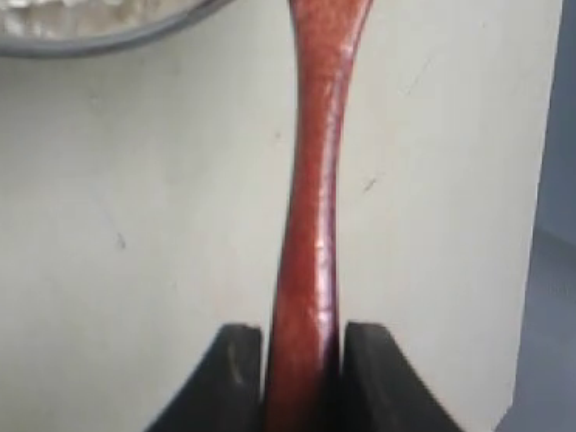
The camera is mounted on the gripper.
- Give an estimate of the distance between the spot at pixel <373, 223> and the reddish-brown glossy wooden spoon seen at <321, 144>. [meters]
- 0.272 m
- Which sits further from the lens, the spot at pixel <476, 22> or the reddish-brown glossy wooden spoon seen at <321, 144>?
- The spot at pixel <476, 22>, by depth.
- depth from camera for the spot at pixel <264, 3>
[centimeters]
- Its depth is about 25.3 cm.
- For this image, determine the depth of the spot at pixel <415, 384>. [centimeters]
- Depth: 9.7 cm.
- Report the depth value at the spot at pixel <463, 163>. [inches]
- Approximately 17.0 in.
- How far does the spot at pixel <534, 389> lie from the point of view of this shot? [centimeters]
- 104.0 cm or so.
